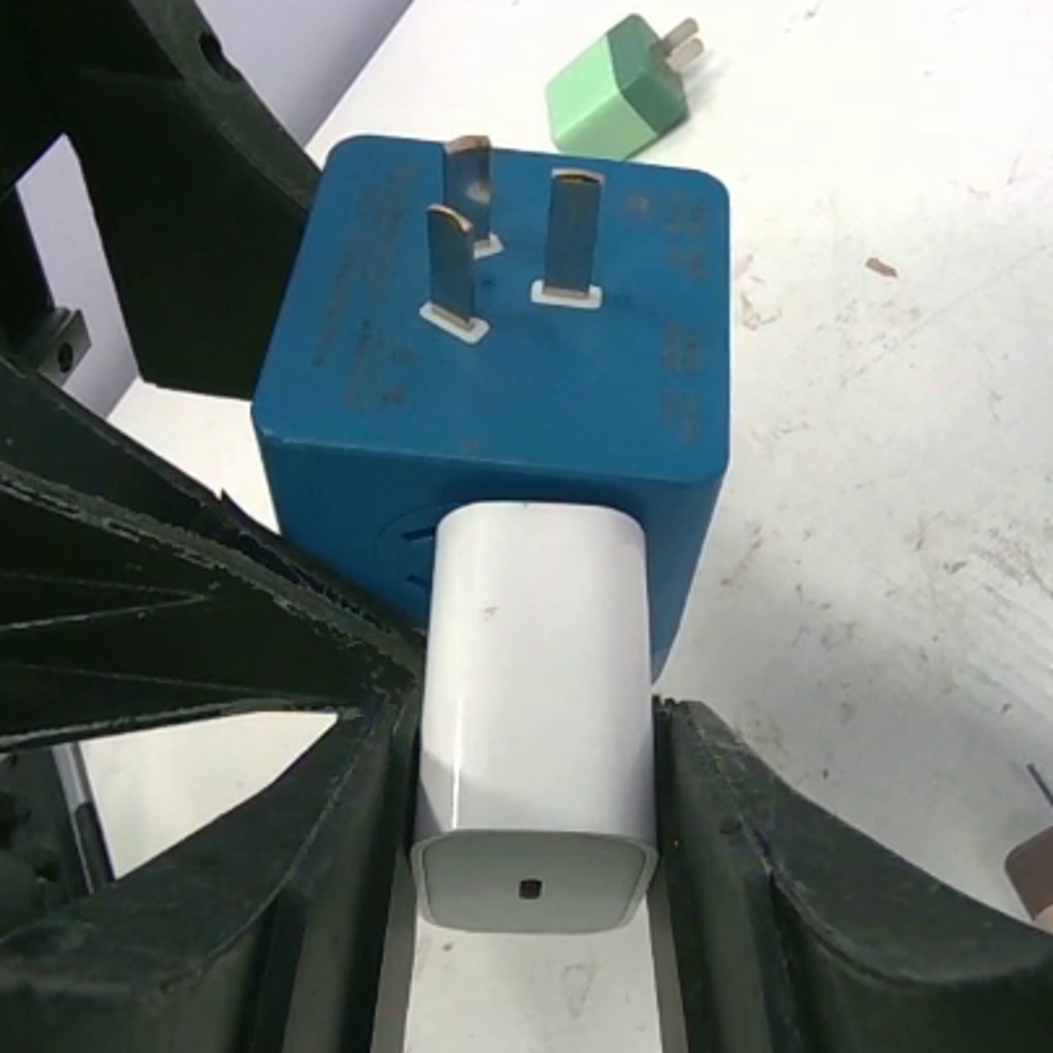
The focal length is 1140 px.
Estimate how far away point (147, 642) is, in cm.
16.4
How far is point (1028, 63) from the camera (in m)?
0.32
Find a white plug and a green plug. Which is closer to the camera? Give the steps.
White plug: pixel (535, 804), depth ≈ 11.8 cm
Green plug: pixel (613, 92), depth ≈ 39.9 cm
Compare the depths: 11.8 < 39.9
Closer to the camera: white plug
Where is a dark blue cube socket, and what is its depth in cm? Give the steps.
Pixel: (420, 423)
Opposite edges: (272, 344), (728, 430)
Span in the image = √((728 - 272)² + (430 - 344)²) = 464 px
Actual span ≈ 5.9 cm
Depth = focal length × actual span / span in the image = 1140 × 5.9 / 464 = 14.5 cm
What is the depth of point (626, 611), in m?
0.13
